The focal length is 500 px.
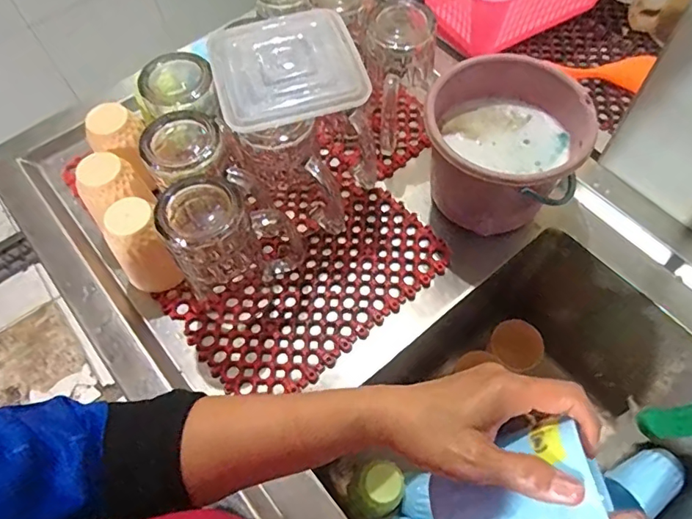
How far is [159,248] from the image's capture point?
53.0cm

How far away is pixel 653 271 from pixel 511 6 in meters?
0.383

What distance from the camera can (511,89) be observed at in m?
0.584

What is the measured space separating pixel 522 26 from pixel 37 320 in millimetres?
1546

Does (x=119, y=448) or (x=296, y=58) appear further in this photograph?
(x=296, y=58)

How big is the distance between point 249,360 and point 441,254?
0.252 meters

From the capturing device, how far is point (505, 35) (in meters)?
0.712

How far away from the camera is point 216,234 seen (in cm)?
43.0

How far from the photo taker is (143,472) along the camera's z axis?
340mm

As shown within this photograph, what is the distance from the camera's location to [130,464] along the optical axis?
13.21 inches

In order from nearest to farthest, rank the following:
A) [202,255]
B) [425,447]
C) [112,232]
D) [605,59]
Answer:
[425,447] < [202,255] < [112,232] < [605,59]

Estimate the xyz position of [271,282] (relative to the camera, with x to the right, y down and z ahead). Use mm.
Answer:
(-86, 26, 579)

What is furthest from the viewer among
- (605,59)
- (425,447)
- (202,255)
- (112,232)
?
(605,59)

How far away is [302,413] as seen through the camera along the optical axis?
0.314 metres

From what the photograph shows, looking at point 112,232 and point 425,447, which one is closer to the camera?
point 425,447

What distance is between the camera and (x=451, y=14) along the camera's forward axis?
783 millimetres

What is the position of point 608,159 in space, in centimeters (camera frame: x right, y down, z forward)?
(32.5, -12.3, 61.4)

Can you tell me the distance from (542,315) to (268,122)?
52.6 centimetres

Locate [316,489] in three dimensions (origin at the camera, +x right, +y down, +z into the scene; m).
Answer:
(-0.028, 0.219, 0.477)

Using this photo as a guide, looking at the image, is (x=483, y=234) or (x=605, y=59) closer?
(x=483, y=234)

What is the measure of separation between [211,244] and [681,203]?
0.520 m

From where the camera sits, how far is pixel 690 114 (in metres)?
0.509

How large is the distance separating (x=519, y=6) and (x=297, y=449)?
2.084 feet
